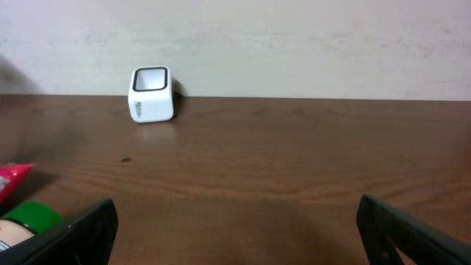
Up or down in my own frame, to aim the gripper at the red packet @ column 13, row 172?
Down.
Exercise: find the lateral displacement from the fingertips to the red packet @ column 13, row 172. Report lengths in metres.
Left by 0.295 m.
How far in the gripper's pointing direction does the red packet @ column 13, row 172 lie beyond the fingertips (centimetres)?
Roughly 19.1 cm.
